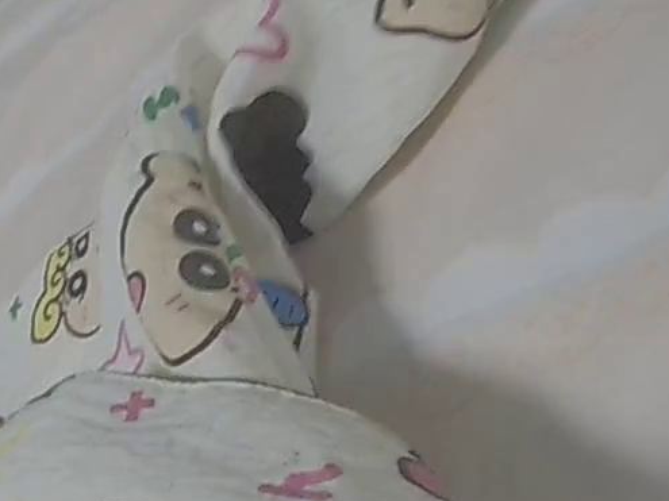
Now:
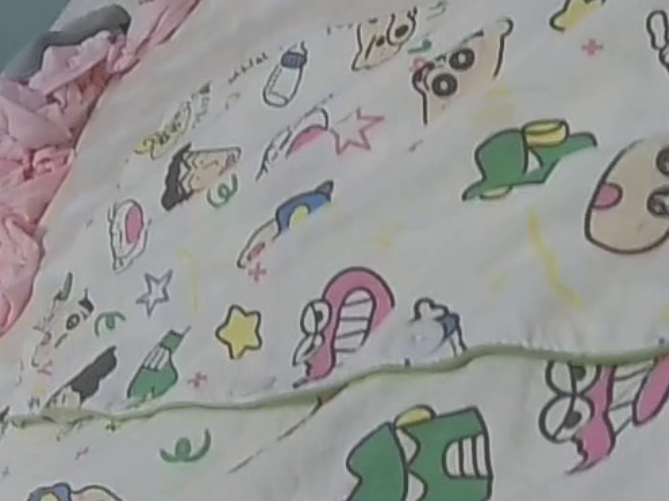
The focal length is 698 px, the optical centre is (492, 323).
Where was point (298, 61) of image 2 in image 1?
out of view
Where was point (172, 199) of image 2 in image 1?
out of view
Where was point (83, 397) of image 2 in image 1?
out of view
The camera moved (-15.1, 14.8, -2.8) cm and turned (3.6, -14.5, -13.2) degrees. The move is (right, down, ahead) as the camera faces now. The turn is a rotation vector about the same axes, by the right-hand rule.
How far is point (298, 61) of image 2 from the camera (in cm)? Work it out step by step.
In image 1: out of view, so can't triangulate
Depth by eye ≈ 35.9 cm
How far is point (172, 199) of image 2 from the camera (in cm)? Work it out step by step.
In image 1: out of view, so can't triangulate
Depth by eye ≈ 38.2 cm
